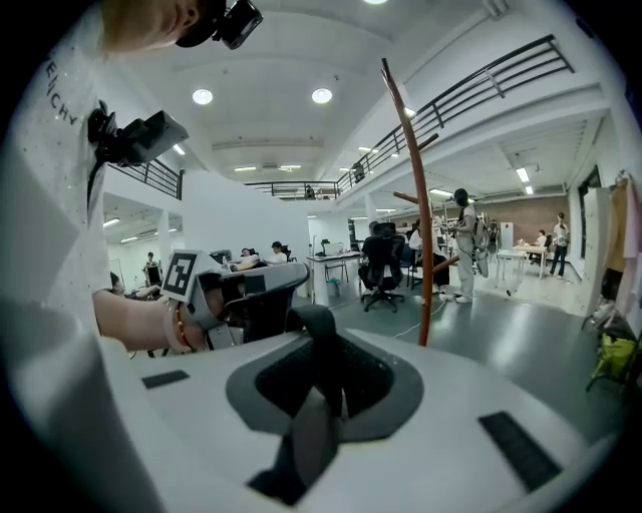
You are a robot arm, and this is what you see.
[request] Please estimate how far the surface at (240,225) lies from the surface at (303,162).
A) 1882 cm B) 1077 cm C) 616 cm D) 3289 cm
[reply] C)
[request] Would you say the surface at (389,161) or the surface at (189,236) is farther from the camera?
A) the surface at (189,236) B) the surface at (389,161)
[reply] A)
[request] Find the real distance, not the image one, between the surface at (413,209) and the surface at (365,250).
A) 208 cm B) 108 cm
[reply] A)
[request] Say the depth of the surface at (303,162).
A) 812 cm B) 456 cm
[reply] A)
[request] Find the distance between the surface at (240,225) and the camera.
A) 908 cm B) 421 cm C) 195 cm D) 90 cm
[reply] B)
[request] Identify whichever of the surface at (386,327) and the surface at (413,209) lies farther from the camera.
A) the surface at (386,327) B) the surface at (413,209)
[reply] B)
